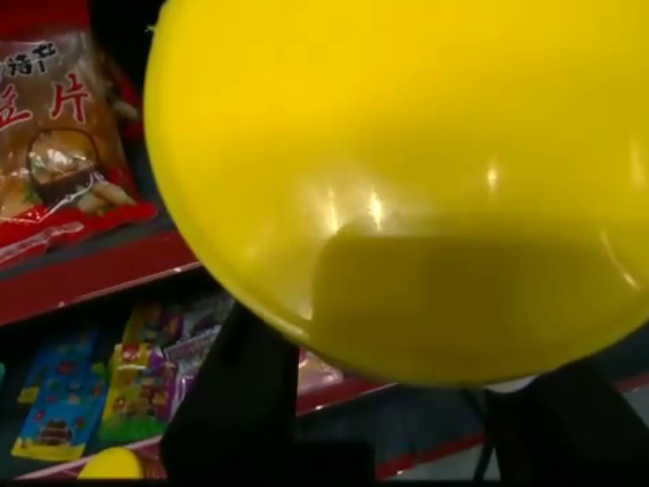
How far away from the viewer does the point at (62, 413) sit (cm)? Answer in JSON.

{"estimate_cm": 73.9}

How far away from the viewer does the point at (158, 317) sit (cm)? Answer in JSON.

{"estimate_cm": 86.2}

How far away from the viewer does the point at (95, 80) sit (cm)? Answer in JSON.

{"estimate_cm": 45.2}

